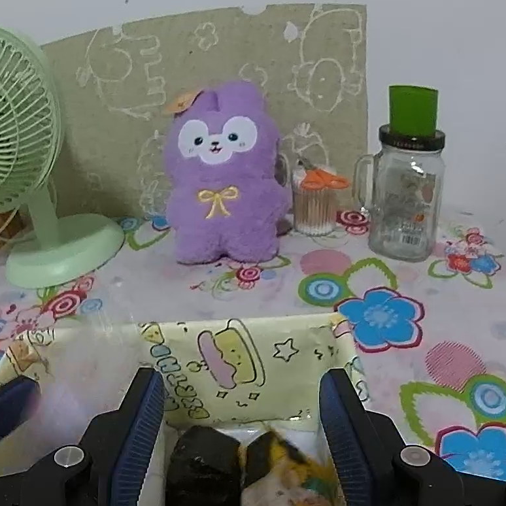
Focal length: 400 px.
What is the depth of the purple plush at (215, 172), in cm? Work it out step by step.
Physical span ≈ 12.5 cm
Edges: (167, 173), (274, 171)
Span in pixels = √((274 − 167)² + (173 − 171)²) = 107 px
Depth = focal length × physical span ÷ span in pixels = 400 × 12.5 ÷ 107 = 46.7 cm
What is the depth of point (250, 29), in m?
0.438
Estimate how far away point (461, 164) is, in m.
0.494
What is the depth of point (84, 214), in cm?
56.7
